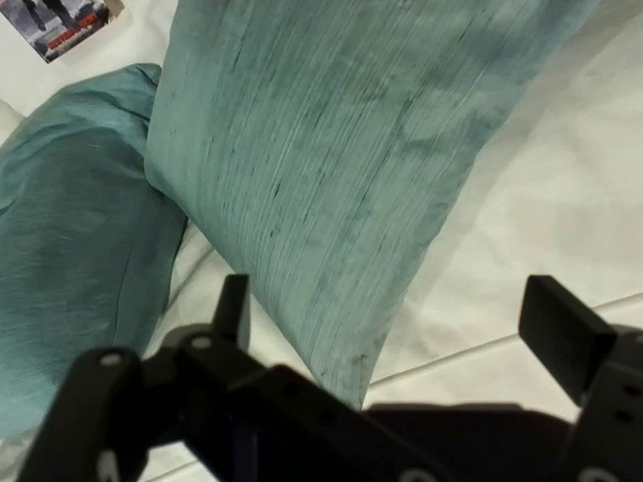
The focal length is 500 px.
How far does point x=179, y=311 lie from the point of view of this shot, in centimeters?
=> about 52.5 cm
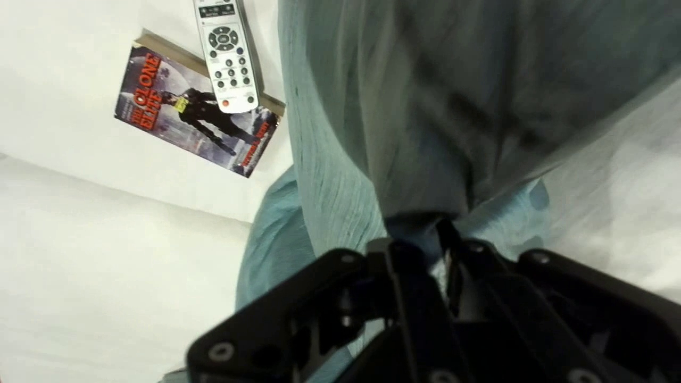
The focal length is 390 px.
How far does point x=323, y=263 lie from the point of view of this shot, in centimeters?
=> about 11.8 cm
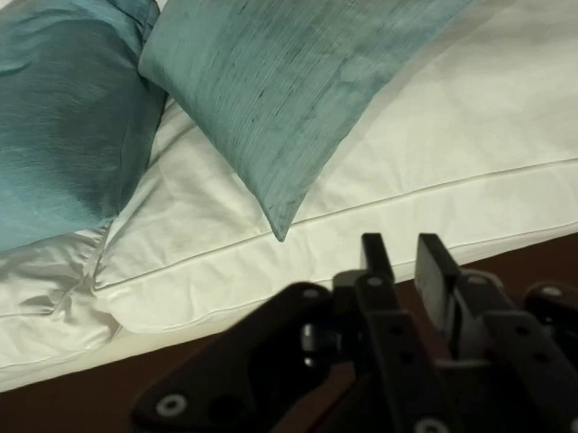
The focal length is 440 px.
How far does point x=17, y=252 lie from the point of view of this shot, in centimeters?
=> about 78.1 cm
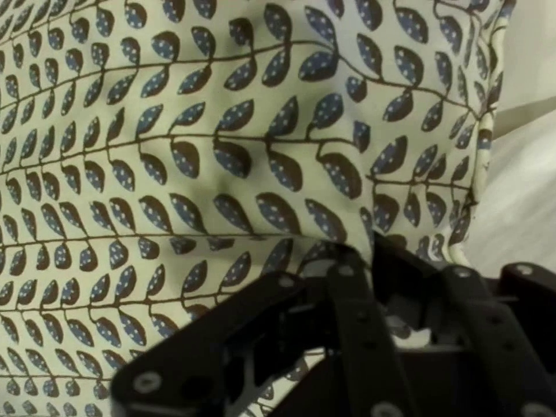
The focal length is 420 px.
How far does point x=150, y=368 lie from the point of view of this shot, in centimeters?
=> about 8.8 cm
